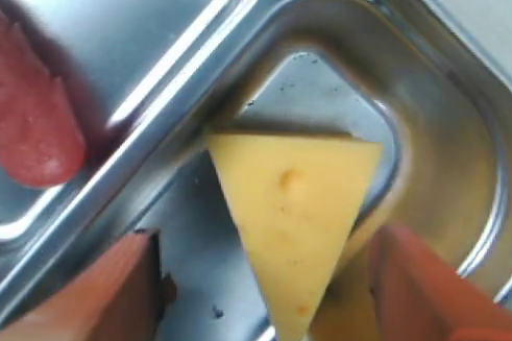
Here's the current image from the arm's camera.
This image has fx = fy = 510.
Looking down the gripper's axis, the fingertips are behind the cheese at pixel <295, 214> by 3.2 centimeters.
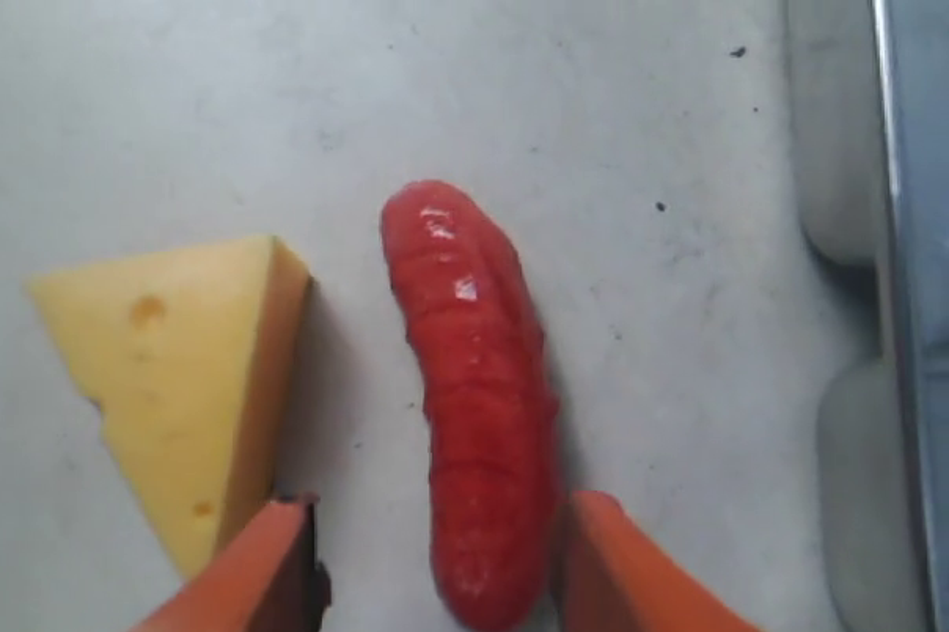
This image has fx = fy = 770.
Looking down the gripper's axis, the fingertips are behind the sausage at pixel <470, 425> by 3.6 centimeters.
